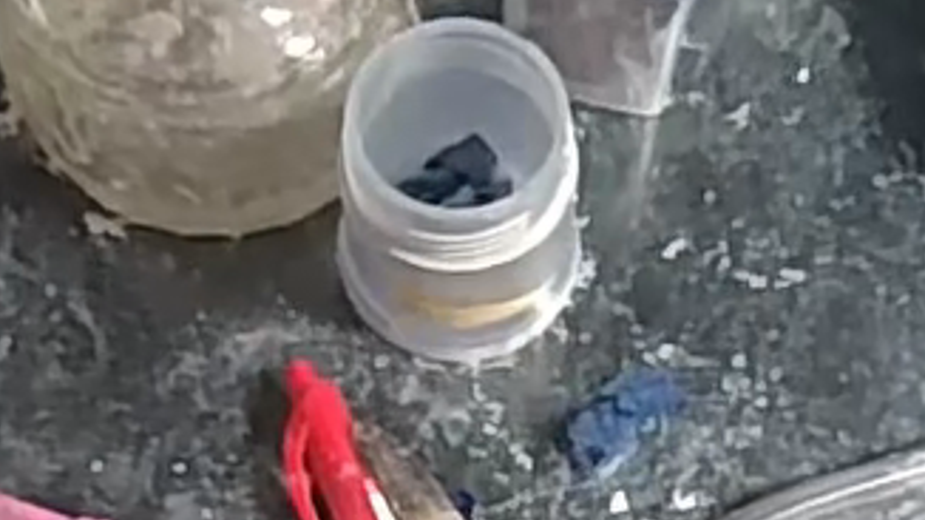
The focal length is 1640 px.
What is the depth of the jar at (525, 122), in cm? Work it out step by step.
Edge pixels: (461, 18), (461, 364)
True size ≈ 6.1 cm
Apparent size = 364 − 18 = 346 px
Distance from the camera = focal length × true size ÷ apparent size = 1640 × 6.1 ÷ 346 = 28.9 cm
